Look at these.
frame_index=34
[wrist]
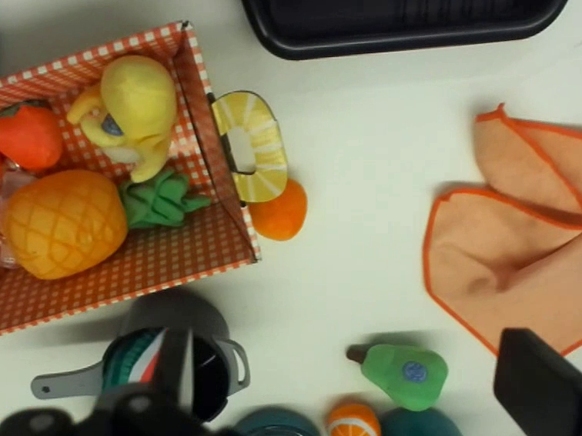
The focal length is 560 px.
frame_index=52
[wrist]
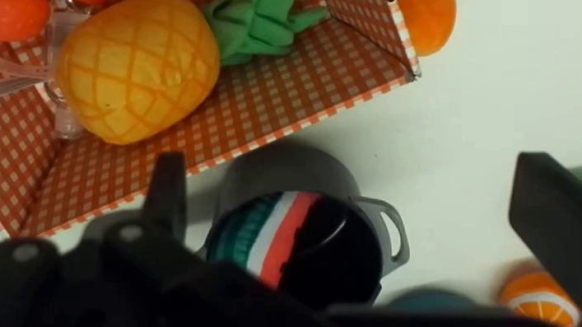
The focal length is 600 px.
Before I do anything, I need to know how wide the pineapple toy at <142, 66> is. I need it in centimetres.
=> 9.3
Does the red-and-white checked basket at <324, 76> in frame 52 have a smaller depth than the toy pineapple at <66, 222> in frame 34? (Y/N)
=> Y
